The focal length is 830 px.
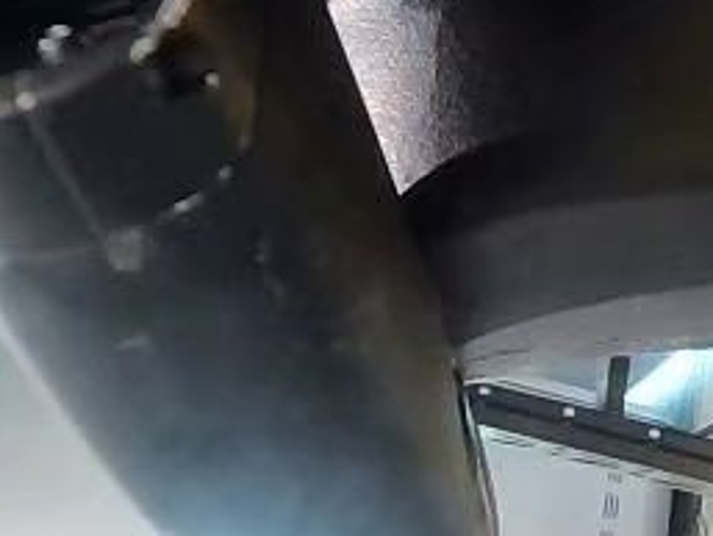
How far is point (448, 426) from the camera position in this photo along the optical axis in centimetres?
8.1

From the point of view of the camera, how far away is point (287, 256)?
0.205 feet

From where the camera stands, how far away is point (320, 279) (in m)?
0.06

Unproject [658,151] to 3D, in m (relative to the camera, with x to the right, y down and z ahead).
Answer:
(0.030, -0.012, 0.079)

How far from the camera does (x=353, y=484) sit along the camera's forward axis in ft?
0.26

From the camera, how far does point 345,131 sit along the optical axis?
0.07m

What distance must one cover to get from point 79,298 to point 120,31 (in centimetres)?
2.0

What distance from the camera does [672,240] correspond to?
0.08 metres

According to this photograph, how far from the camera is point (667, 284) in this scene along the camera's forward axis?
0.266 feet

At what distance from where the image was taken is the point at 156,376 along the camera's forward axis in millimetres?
67

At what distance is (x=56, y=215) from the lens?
0.184ft

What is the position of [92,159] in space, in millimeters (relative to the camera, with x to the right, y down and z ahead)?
(-16, -7, 54)

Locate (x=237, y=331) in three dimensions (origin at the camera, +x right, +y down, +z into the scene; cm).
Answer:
(-0.9, 0.5, 6.5)
